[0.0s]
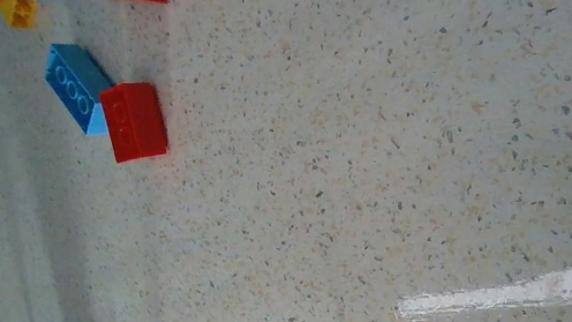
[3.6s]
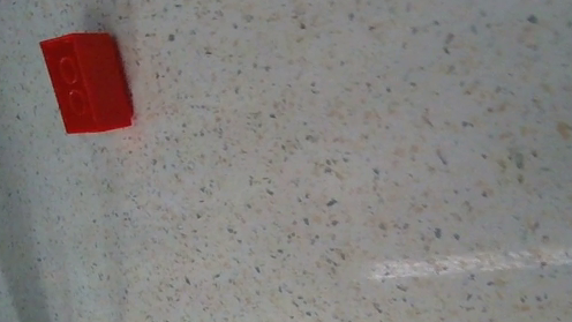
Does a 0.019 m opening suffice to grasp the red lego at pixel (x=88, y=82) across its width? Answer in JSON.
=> {"value": false}
